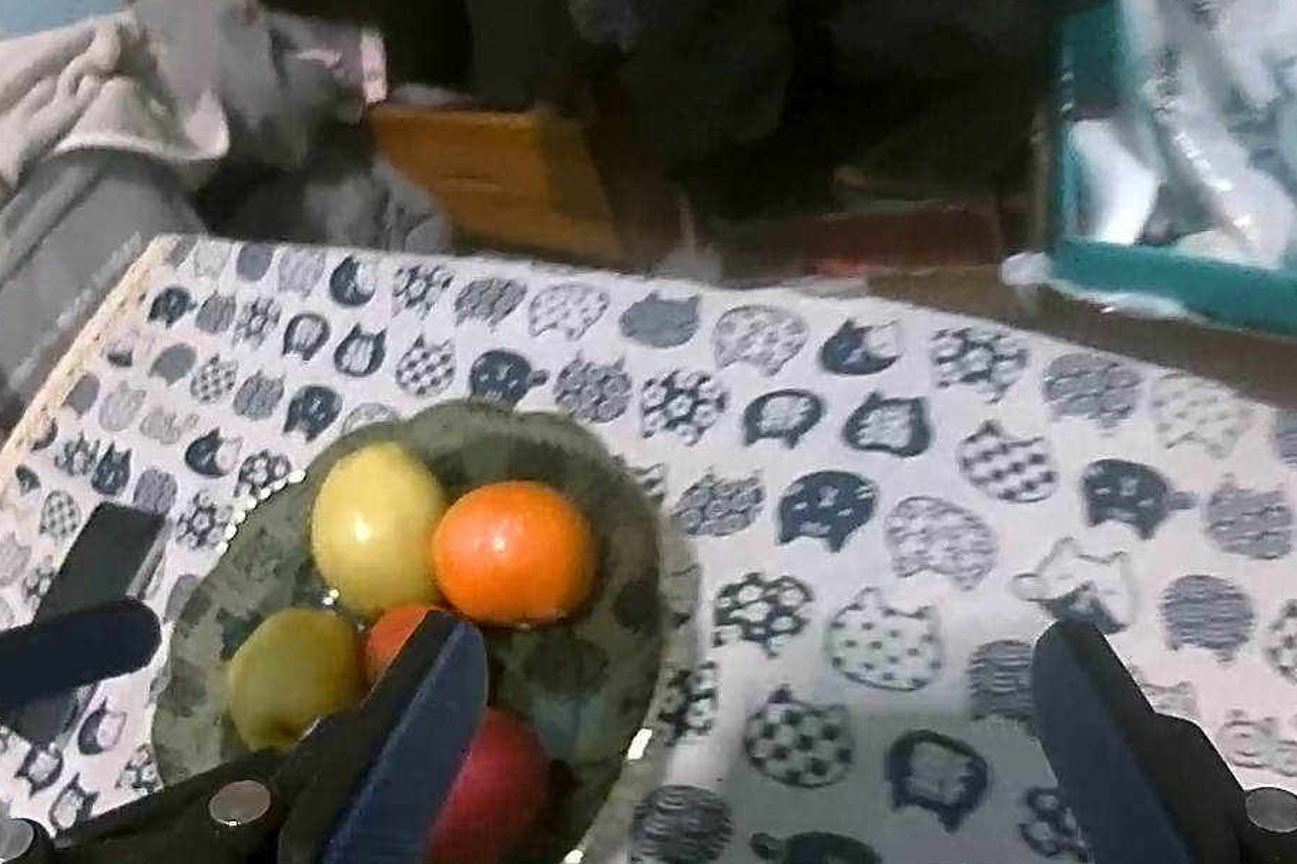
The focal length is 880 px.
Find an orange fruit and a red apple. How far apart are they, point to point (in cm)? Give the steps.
Orange fruit: pixel (509, 546), depth ≈ 31.5 cm
Red apple: pixel (493, 803), depth ≈ 25.5 cm
Difference in the image plane ≈ 7.6 cm
Depth difference = 31.5 - 25.5 = 6.0 cm
Distance = sqrt(difference in the image plane^2 + depth difference^2) = sqrt(7.6^2 + 6.0^2) = 9.7 cm
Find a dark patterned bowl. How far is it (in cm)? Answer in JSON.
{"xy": [580, 680], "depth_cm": 33.0}
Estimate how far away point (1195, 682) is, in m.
0.289
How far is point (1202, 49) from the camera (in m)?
0.434
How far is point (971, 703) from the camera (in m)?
0.292
